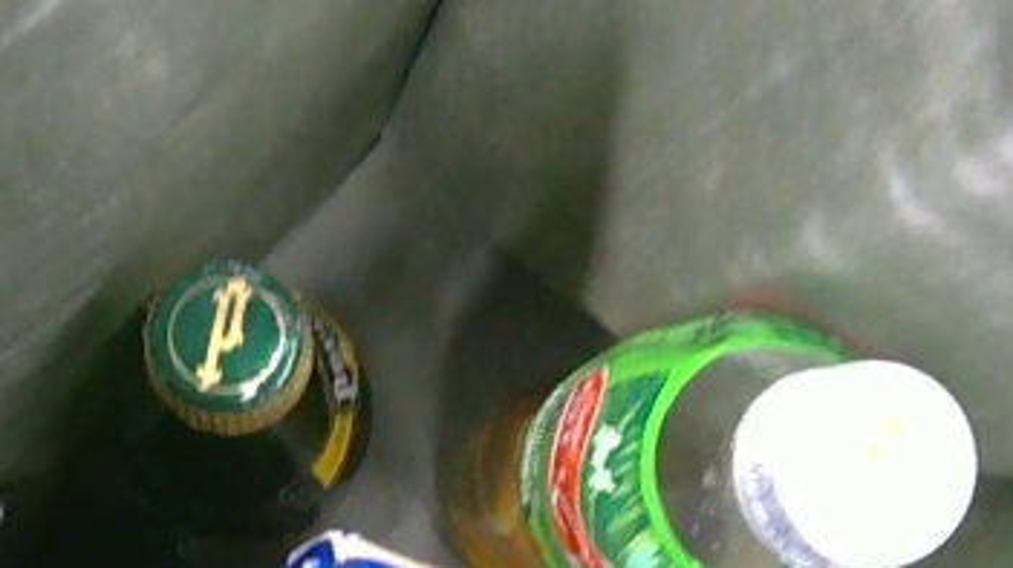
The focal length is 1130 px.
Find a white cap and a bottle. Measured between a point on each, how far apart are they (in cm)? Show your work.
White cap: pixel (858, 451), depth ≈ 15.6 cm
Bottle: pixel (722, 465), depth ≈ 17.3 cm
Offset across the image ≈ 1.4 cm
Depth offset = 17.3 − 15.6 = 1.7 cm
Straight-line distance = √(offset across the image² + depth offset²) = √(1.4² + 1.7²) = 2.2 cm
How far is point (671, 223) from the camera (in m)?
0.234
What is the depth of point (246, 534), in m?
0.266
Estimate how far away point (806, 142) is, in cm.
18.2
